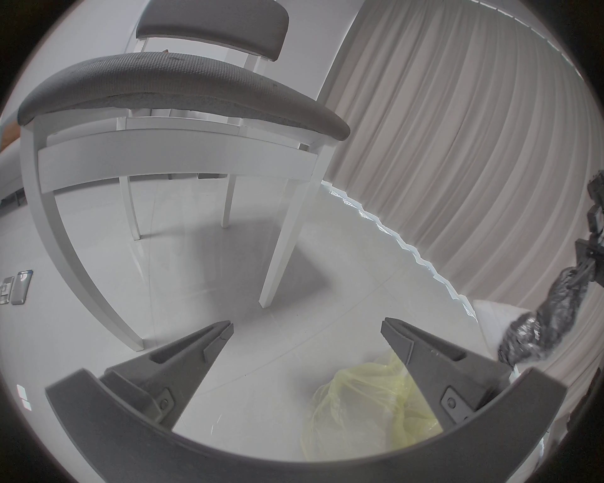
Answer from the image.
I'm wondering how far the spot at pixel 353,219 is from the spot at pixel 426,217. I need it in centimetres. -> 56.5 cm
I'm wondering how far the spot at pixel 177,284 is from the spot at pixel 227,356. I need it in centimetres. -> 23.7 cm
I'm wondering how far the spot at pixel 437,185 is from the spot at pixel 360,272. I need it in centimetres. -> 94.3 cm
Do you think the spot at pixel 360,272 or the spot at pixel 177,284 is closer to the camera? -> the spot at pixel 177,284
Which is closer: the spot at pixel 396,218, the spot at pixel 437,185? -> the spot at pixel 437,185
checking depth order, the spot at pixel 227,356 or the spot at pixel 353,219 nearer the camera? -> the spot at pixel 227,356
Please report the distance between the lens and the spot at pixel 426,217. I need it in centimetres. -> 102.6 cm
